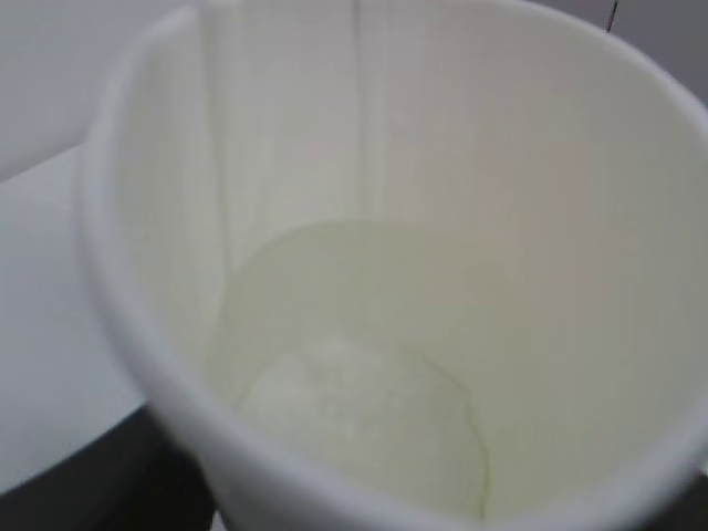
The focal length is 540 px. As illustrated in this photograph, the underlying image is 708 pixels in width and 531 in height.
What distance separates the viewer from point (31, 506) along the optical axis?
0.216ft

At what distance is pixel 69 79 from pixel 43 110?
33mm

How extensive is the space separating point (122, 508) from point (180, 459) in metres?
0.020

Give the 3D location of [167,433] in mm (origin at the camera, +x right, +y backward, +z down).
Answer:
(-30, -87, 30)

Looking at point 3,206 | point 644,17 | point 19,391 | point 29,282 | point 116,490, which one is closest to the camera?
point 116,490

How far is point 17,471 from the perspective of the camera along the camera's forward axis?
24.6cm

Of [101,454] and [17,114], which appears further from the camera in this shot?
[17,114]

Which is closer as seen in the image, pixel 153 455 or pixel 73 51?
pixel 153 455

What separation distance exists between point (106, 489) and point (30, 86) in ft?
1.504

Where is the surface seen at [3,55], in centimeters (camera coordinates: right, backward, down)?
(-26.2, -41.0, -14.3)

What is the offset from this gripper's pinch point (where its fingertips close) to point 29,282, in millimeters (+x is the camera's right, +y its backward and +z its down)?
(-208, -227, -9)

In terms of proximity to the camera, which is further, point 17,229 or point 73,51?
point 73,51

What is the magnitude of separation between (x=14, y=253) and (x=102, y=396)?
0.504ft

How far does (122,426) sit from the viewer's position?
0.087 metres

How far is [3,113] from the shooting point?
0.428 m

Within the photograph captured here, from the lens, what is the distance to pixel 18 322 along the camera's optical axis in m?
0.321

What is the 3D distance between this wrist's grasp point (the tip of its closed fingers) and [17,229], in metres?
0.368

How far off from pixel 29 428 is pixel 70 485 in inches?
9.22

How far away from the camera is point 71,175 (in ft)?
1.481

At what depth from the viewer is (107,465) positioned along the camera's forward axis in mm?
76

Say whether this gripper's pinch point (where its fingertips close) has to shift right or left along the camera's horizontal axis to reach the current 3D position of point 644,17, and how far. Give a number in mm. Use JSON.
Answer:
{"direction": "right", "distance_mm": 354}

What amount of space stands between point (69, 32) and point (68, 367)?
290 millimetres

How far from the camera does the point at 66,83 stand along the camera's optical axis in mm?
460

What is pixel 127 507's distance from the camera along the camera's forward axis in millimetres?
67

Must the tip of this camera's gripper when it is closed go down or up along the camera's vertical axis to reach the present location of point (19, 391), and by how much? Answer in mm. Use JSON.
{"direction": "down", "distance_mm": 42}

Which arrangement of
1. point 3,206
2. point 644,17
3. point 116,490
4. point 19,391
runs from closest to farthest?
point 116,490 → point 19,391 → point 3,206 → point 644,17

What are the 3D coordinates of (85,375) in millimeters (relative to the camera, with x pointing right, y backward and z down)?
(-142, -290, 68)
